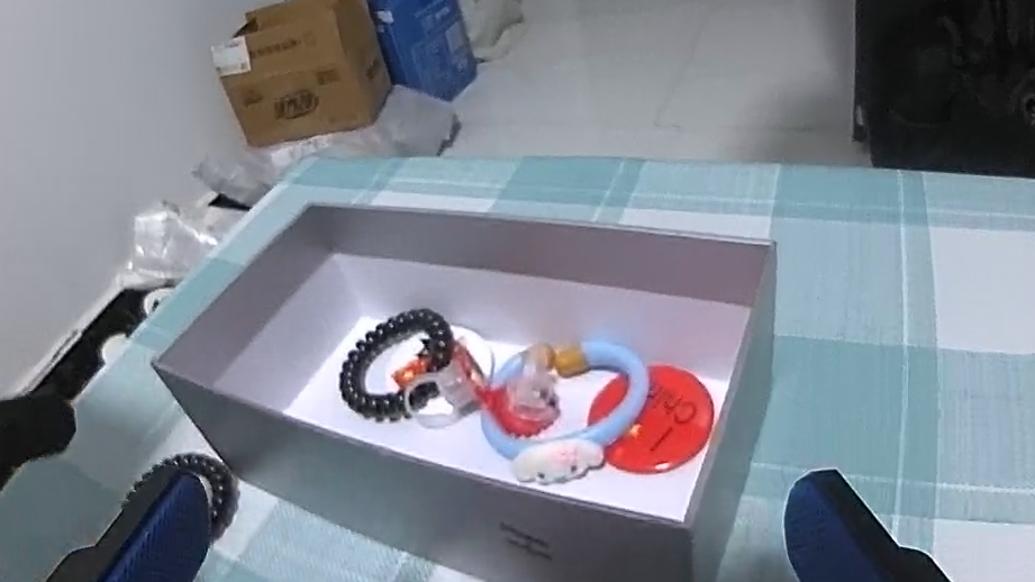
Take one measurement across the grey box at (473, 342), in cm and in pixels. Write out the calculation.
Actual span ~ 11.1 cm
Edge pixels: (412, 551), (510, 218)
Span in the image = sqrt((510 - 412)**2 + (551 - 218)**2) = 347 px
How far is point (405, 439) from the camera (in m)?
0.24
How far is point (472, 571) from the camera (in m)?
0.19
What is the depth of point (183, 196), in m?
1.17
